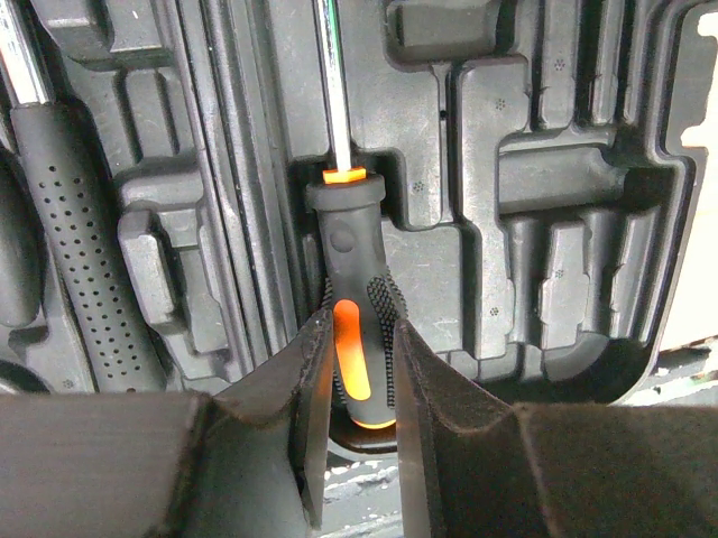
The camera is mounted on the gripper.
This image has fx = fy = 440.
How far away does pixel column 666, row 285 sit from the point where this was shot, in centimetres? Answer in a sentence.
The distance between the lens and pixel column 666, row 285 is 16.3 cm.

From where the camera sits, does pixel column 134, row 85 lie nearer than pixel column 638, row 185?
Yes.

From the camera's viewpoint, is pixel column 361, row 391 closer in than pixel column 385, row 142?
No.

i need the depth for pixel column 47, row 346
(in centimetres) Answer in a sentence.
In this image, the depth of pixel column 47, row 346 is roughly 15.1 cm.

Depth estimate for pixel column 71, row 116, please. (in centimetres) Answer in a sentence.
As far as I can tell, pixel column 71, row 116 is 13.1 cm from the camera.

